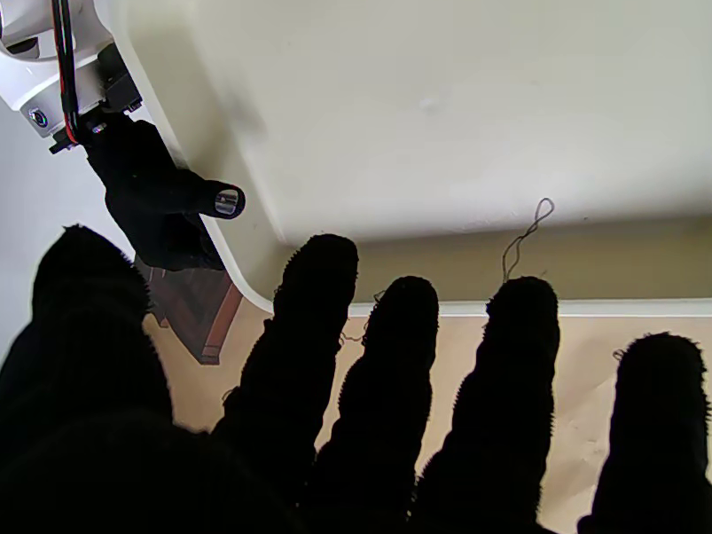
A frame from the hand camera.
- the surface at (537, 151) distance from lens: 27.2 cm.
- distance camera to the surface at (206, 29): 26.9 cm.
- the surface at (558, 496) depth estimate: 75.2 cm.
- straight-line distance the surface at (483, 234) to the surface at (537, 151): 5.9 cm.
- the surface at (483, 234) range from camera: 30.9 cm.
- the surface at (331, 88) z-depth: 27.9 cm.
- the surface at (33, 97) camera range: 26.9 cm.
